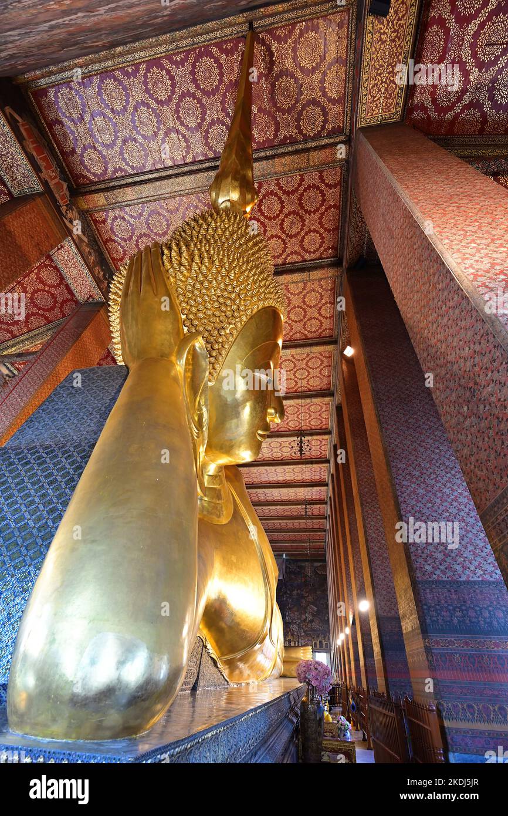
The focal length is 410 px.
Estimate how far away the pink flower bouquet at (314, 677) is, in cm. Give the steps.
Edges: (317, 660), (317, 695)
True size: about 23.9 cm
Apparent size = 695 - 660 = 35 px
Depth = focal length * true size / apparent size = 410 * 23.9 / 35 = 280.0 cm
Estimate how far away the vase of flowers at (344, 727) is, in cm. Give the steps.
Edges: (343, 715), (344, 740)
True size: about 25.1 cm
Apparent size = sqrt((344 - 343)^2 + (740 - 715)^2) = 25 px
Depth = focal length * true size / apparent size = 410 * 25.1 / 25 = 411.6 cm
